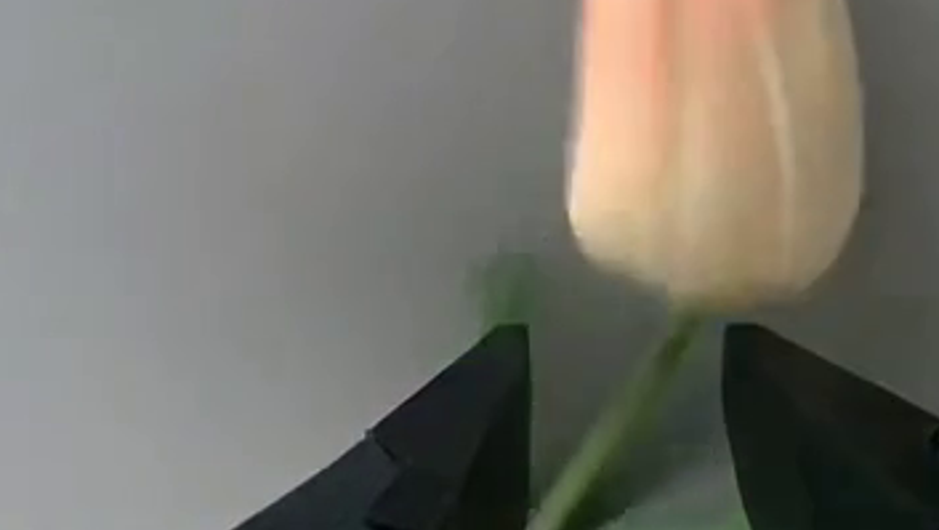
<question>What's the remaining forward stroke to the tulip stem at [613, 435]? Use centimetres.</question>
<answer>1.1 cm.</answer>
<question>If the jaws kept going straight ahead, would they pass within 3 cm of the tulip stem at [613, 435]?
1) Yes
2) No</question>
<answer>1) Yes</answer>
